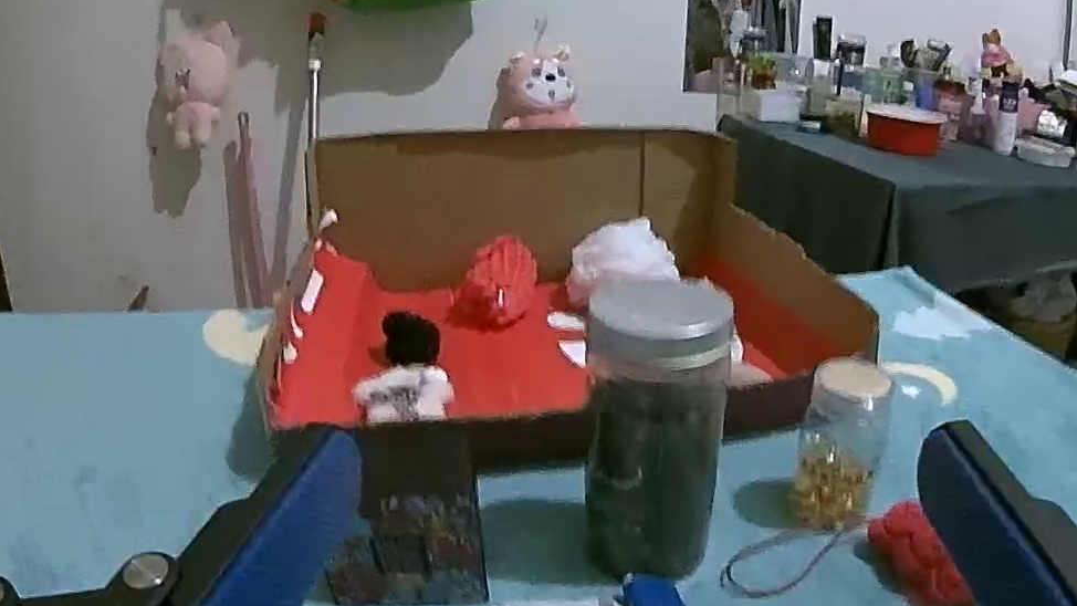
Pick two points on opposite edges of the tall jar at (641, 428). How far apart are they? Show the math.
Actual span ≈ 5.0 cm
Edges: (593, 428), (721, 430)
Span in pixels = √((721 - 593)² + (430 - 428)²) = 128 px
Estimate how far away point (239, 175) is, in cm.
128.1
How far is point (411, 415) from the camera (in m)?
0.357
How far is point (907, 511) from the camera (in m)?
0.281
